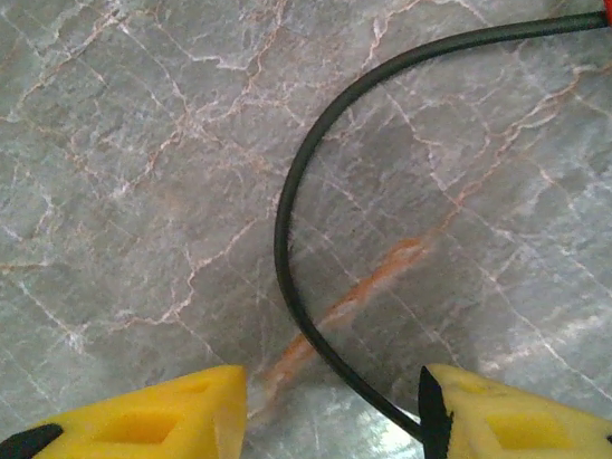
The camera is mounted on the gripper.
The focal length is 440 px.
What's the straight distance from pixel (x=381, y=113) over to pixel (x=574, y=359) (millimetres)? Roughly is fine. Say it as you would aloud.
seventy-three millimetres
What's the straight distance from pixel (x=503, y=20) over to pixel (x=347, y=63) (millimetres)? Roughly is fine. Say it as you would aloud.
thirty-four millimetres
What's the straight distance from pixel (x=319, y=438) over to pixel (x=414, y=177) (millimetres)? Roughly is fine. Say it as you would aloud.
sixty-eight millimetres
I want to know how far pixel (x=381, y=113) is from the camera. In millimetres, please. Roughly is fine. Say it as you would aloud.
ninety-seven millimetres
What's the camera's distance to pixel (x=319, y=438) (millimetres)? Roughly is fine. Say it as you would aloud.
one hundred nine millimetres
